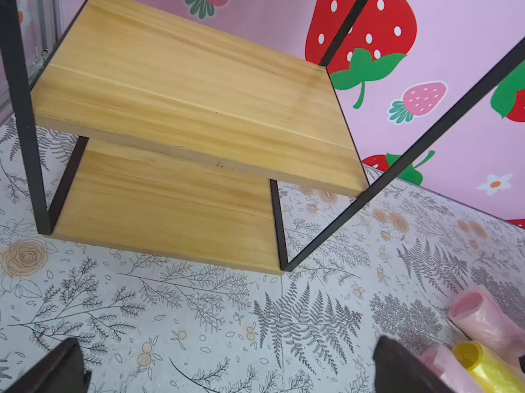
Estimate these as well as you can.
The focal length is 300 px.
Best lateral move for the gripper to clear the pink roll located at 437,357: left.
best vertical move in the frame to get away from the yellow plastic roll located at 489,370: up
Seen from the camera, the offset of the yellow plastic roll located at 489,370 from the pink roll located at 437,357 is 6.1cm to the right, 1.4cm down and 0.2cm back.
